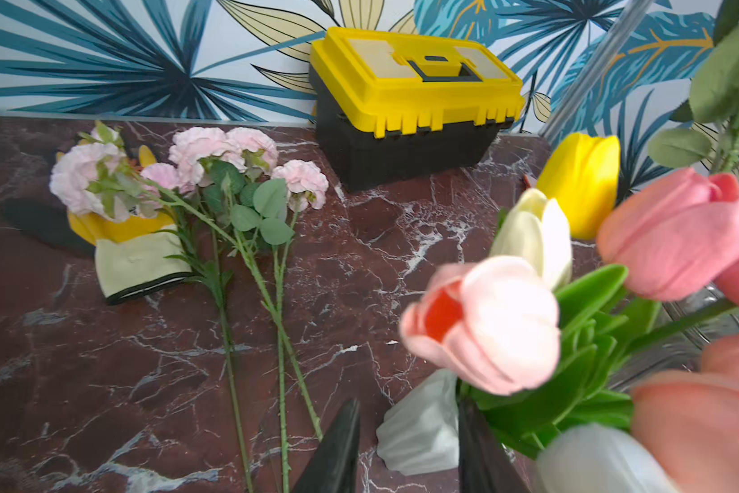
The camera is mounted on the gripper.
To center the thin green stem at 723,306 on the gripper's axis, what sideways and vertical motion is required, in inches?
right 4.7 inches, up 0.6 inches

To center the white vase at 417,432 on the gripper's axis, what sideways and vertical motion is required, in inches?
right 0.3 inches, down 5.1 inches

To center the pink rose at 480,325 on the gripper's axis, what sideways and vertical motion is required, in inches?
right 0.6 inches, up 1.7 inches

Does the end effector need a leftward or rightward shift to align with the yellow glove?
left

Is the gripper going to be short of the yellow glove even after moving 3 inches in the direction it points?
yes

